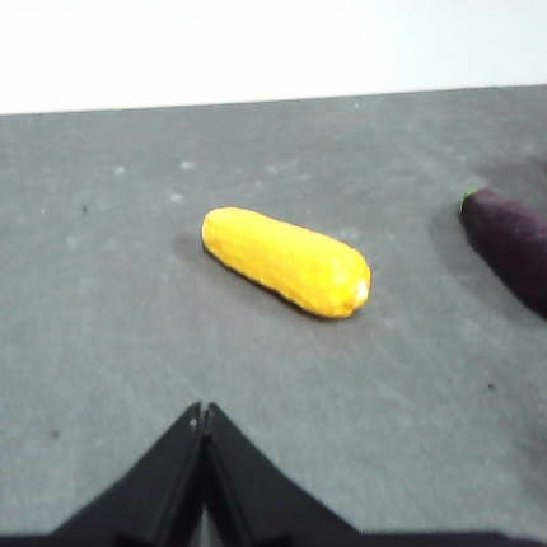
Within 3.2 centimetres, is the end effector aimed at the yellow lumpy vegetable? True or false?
false
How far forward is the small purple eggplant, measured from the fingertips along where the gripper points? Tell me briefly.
Approximately 22.0 centimetres.
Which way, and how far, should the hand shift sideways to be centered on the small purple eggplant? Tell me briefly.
Close to 19.9 centimetres to the right.
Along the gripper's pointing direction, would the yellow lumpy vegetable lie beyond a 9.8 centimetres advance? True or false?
true
